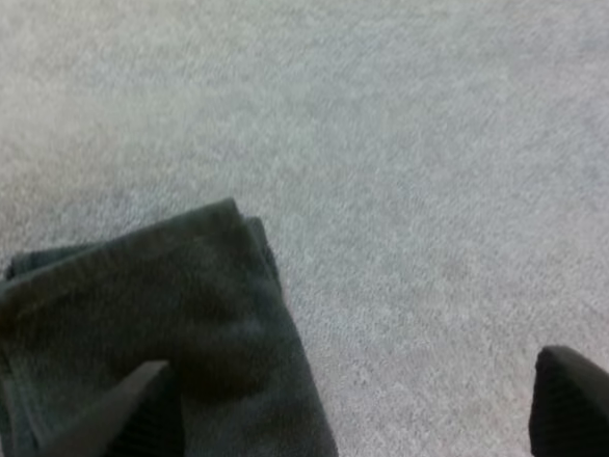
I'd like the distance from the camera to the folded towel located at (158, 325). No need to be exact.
It's about 0.30 m away.

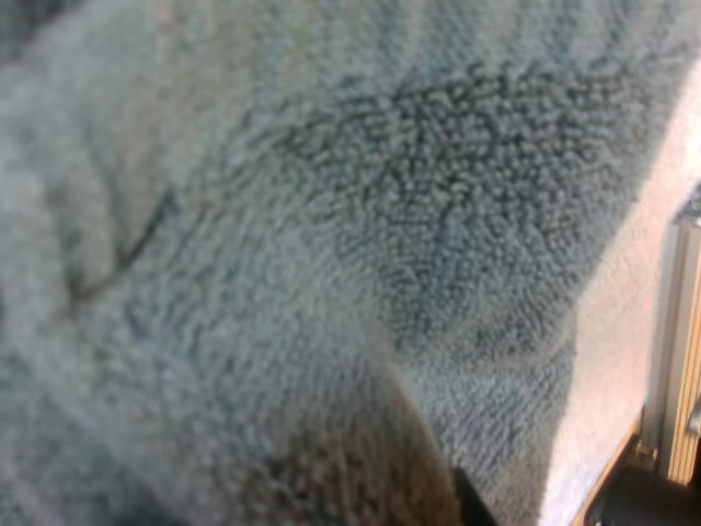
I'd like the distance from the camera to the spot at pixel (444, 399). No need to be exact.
It's about 0.15 m away.

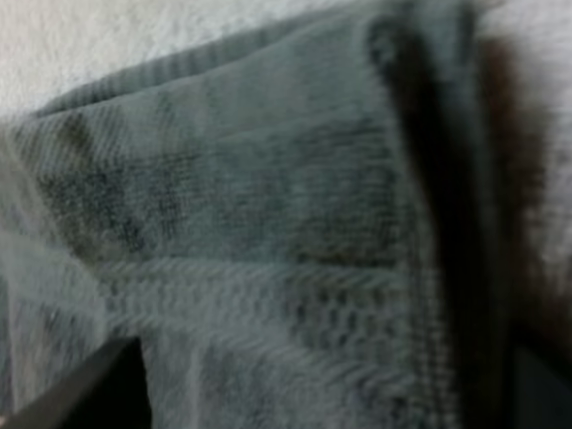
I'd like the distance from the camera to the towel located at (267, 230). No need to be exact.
It's about 0.14 m away.

